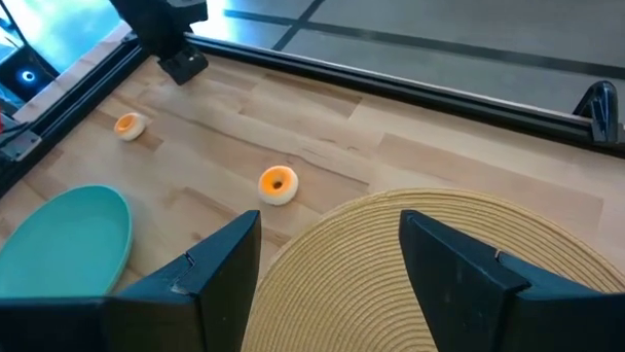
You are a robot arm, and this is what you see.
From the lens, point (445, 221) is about 33.7 cm away.
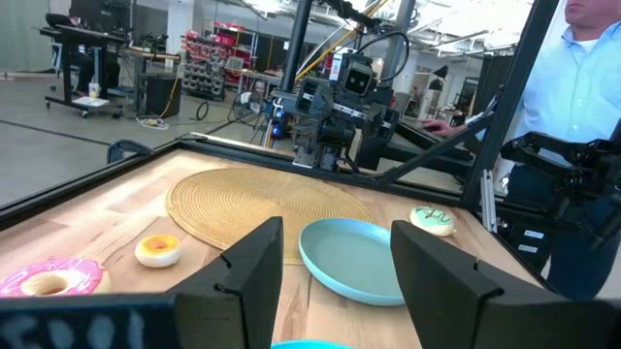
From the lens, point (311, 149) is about 75.0 cm away.
